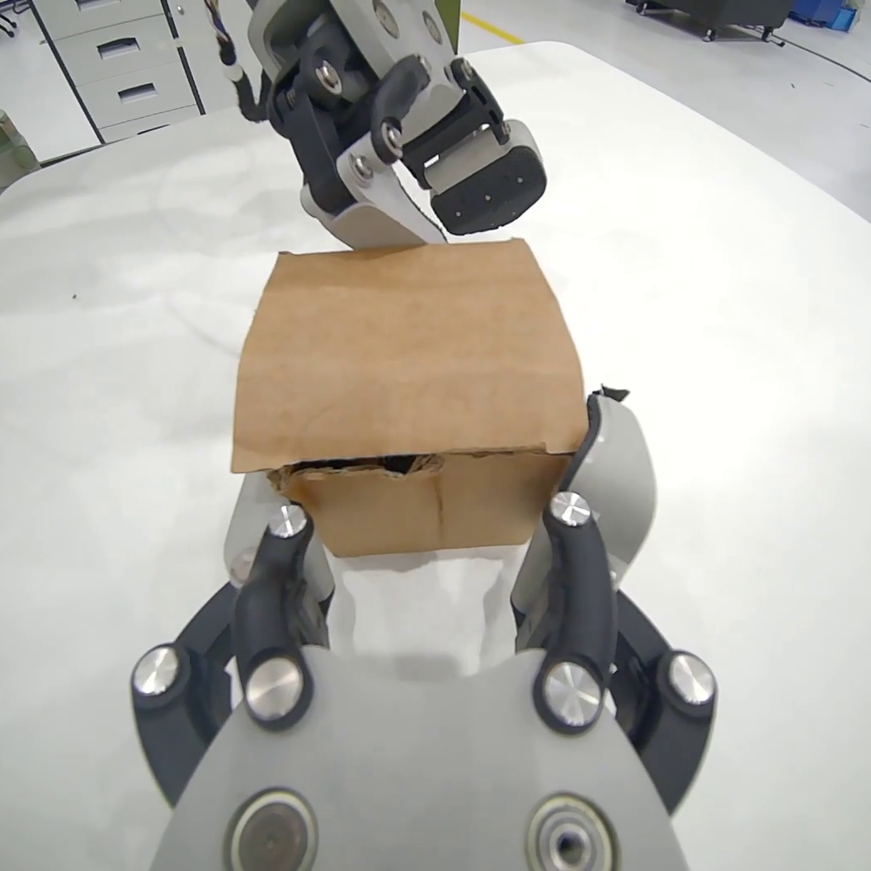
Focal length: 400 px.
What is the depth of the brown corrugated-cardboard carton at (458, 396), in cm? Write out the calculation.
True size ≈ 8.1 cm
Opposite edges: (235, 409), (583, 389)
Apparent size = √((583 − 235)² + (409 − 389)²) = 349 px
Depth = focal length × true size ÷ apparent size = 400 × 8.1 ÷ 349 = 9.3 cm
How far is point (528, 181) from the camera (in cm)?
19.0
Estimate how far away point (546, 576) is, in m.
0.083
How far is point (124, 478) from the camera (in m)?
0.182
